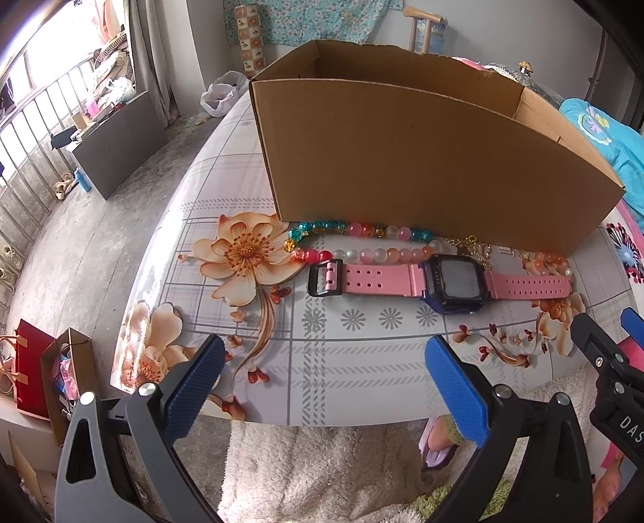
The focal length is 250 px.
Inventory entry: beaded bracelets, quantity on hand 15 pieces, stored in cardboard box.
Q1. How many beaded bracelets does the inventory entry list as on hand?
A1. The entry lists 15 pieces on hand.

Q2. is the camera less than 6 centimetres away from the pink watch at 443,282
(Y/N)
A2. N.

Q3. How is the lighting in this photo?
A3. It looks like daylight, with the opening at the upper left very bright and the table clearly lit.

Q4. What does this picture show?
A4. A table with a flowered cover holds an open cardboard box, a pink-strapped watch and some beaded jewellery, with dark gripper jaws reaching in from the lower corners.

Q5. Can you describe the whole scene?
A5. A watch with a pink strap and colourful beaded strands lie in front of an open cardboard box on a table with a pale, flower-patterned cover. Dark gripper jaws with blue pads come in from both lower corners. Around the table are a grey floor, a metal railing by a bright opening on the left, and a fluffy pale mat below.

